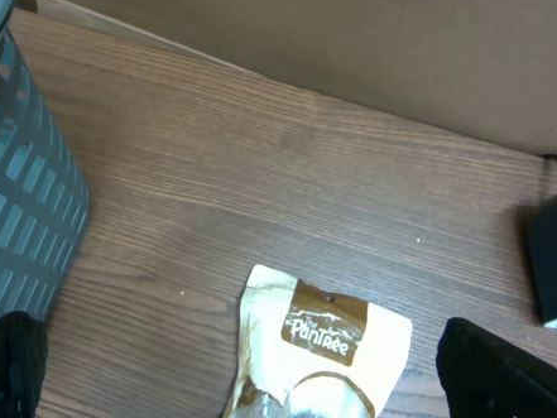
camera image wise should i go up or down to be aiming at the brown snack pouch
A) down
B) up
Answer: A
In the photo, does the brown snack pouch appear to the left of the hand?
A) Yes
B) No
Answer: B
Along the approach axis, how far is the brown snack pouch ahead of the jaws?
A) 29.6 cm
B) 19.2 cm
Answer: B
